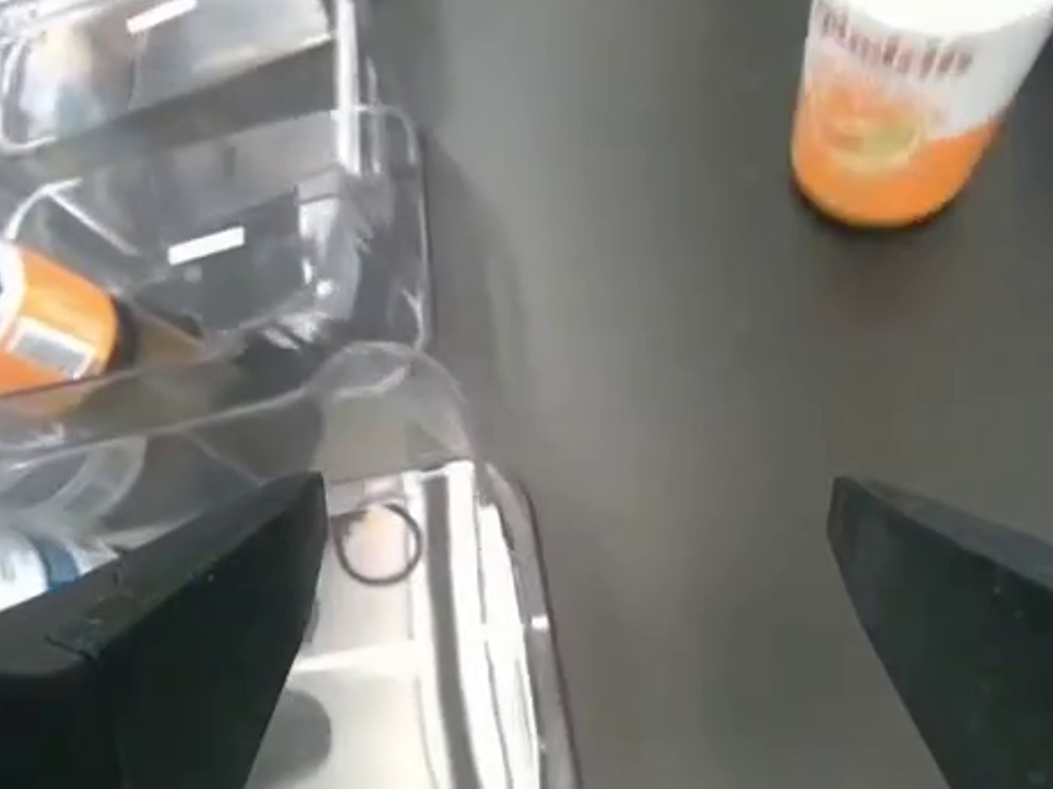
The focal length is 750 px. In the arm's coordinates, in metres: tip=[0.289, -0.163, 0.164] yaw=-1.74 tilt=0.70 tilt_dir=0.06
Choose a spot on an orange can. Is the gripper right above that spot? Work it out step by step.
Orange can: pixel (21, 326)
Spot straight below the gripper: (641, 587)
Error right in the image ≈ -0.214 m
Error up in the image ≈ 0.090 m
Image right, in the arm's axes = (cos(yaw), sin(yaw)) = (cos(-1.74), sin(-1.74)) = (-0.168, -0.986)
Image up, in the arm's axes = (-sin(yaw), cos(yaw)) = (0.986, -0.168)
Move = error right * image right + error up * image up = -0.214 * (-0.168, -0.986) + 0.090 * (0.986, -0.168) = (0.125, 0.196) m
Target = tip + move = (0.289, -0.163) + (0.125, 0.196) = (0.414, 0.033) m
Distance to move = sqrt(0.125^2 + 0.196^2) = 0.232 m
Lined up (within 0.02 m)? 0.232 >= 0.02, so no
